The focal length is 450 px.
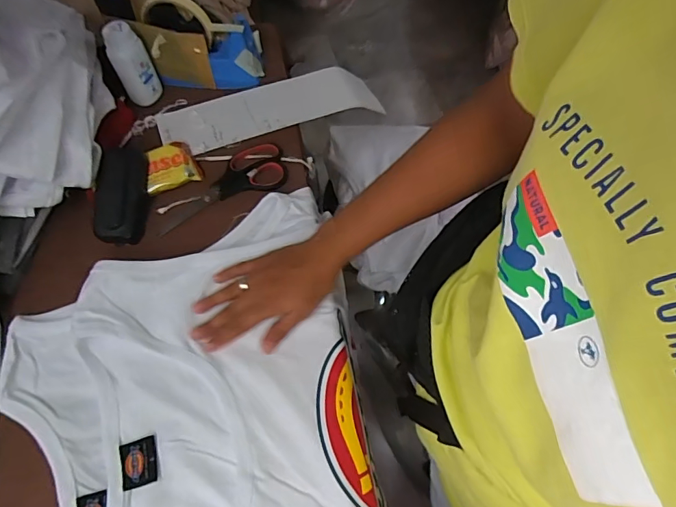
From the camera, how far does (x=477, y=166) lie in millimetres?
415

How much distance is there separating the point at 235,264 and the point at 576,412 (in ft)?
1.23

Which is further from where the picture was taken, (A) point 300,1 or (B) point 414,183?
(A) point 300,1

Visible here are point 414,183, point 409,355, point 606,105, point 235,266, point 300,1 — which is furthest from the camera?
point 300,1

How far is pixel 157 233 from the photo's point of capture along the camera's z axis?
529 millimetres

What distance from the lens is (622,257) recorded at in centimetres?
19.0

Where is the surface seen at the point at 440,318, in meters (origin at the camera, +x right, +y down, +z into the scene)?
(0.083, 0.053, 0.364)

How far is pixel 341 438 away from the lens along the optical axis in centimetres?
41.4

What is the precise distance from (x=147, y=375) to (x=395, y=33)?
1.73 meters

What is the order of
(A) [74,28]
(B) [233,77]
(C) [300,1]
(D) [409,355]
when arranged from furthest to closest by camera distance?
1. (C) [300,1]
2. (B) [233,77]
3. (A) [74,28]
4. (D) [409,355]

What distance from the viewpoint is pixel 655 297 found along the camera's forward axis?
176 millimetres

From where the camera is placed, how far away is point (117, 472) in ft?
1.32

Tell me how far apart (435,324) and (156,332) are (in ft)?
0.96

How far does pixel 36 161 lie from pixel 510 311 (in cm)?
45.8

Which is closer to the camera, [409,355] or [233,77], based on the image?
[409,355]

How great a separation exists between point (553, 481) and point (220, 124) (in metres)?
0.54

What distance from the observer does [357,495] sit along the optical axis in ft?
1.28

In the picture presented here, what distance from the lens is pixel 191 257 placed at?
491mm

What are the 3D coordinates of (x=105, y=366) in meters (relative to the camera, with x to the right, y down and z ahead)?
(-0.232, 0.112, 0.444)

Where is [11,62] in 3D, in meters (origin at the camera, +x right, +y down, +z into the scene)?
(-0.288, -0.169, 0.402)

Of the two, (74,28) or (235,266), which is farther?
(74,28)

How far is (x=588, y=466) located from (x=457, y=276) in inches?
7.94

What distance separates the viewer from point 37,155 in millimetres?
447
